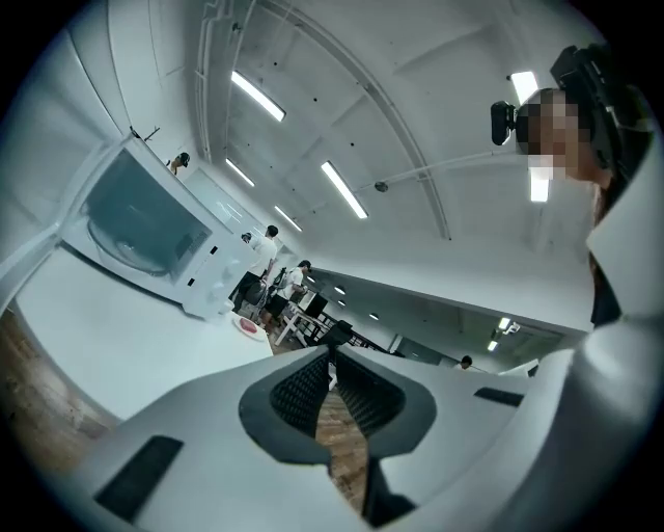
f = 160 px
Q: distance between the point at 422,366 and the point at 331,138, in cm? Looks like 326.6 cm.
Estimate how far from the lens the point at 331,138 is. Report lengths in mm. It's roughly 2309 mm from the lens.
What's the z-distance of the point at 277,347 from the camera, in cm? The point at 277,347 sits about 233.5 cm away.
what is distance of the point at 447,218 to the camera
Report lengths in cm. 202.5 cm, roughly.
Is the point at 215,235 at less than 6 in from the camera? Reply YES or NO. NO
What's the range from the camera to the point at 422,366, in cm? That's 6.7 cm.
